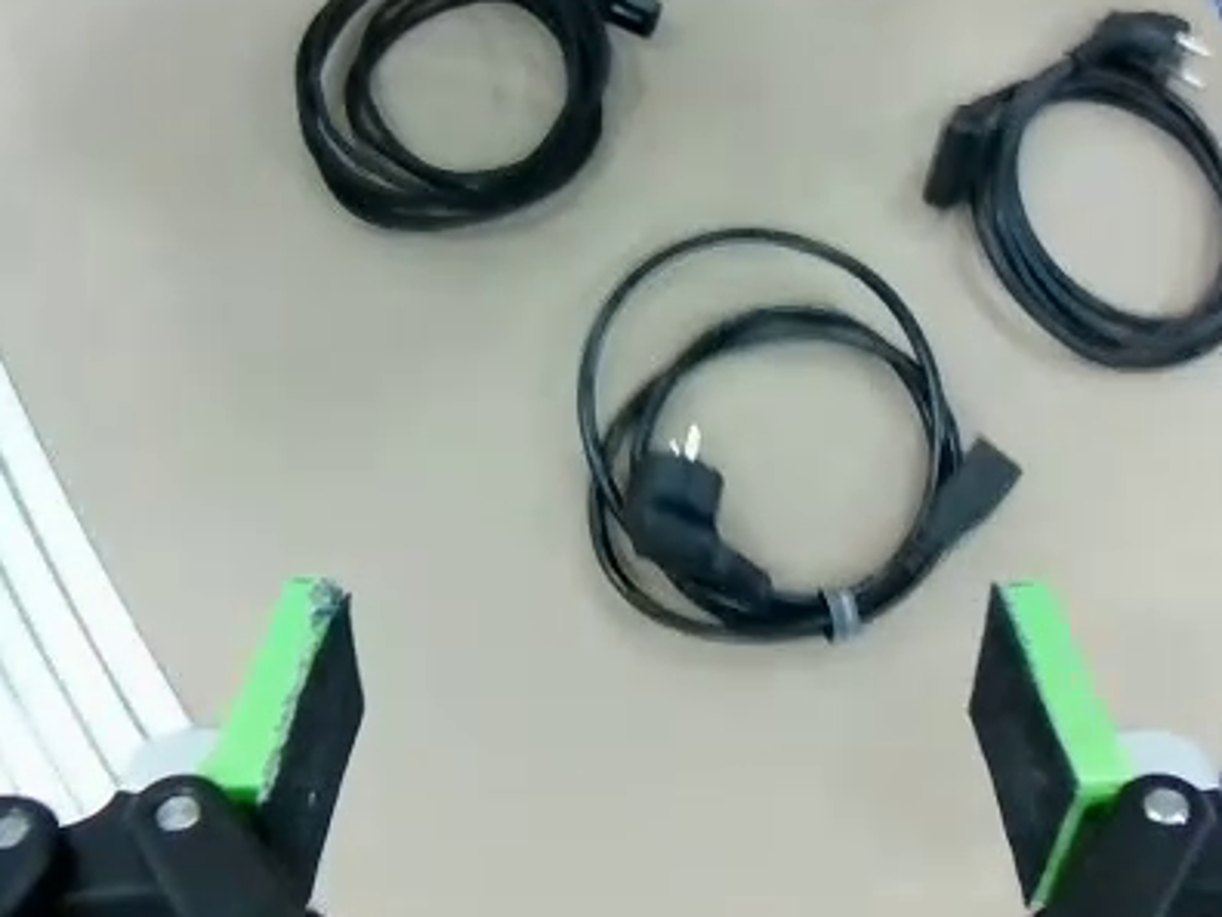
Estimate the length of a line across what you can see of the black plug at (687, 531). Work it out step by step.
Real size ≈ 5.8 cm
Edges: (650, 455), (716, 591)
Size in pixels = √((716 − 650)² + (591 − 455)²) = 151 px
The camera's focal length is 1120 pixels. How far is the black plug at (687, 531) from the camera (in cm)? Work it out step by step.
Depth = focal length × real size ÷ size in pixels = 1120 × 5.8 ÷ 151 = 43.0 cm
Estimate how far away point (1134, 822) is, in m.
0.087
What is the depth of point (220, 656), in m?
0.414
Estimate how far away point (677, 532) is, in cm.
40.6
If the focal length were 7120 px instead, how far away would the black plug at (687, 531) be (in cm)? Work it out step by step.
Depth = focal length × real size ÷ size in pixels = 7120 × 5.8 ÷ 151 = 273.5 cm
